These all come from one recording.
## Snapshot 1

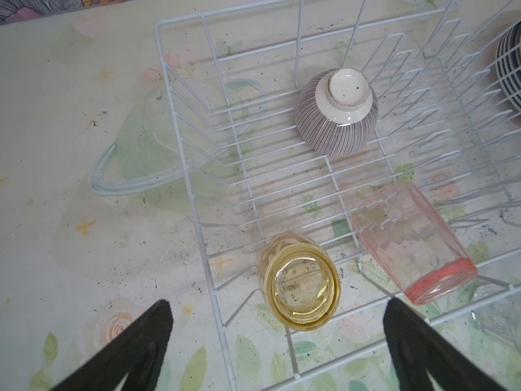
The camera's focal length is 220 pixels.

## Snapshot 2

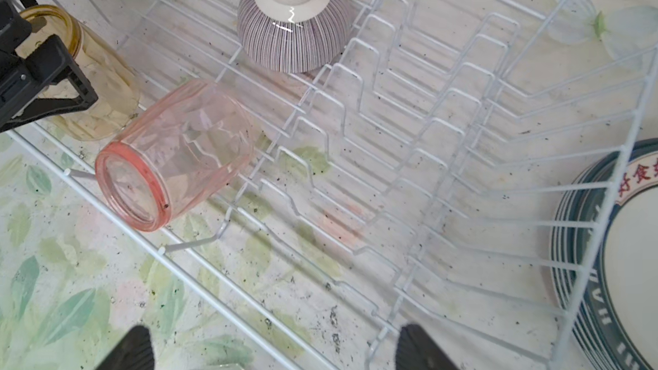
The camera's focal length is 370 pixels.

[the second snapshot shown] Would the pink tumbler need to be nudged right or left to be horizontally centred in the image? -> Right.
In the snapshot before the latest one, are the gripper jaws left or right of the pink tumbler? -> Left.
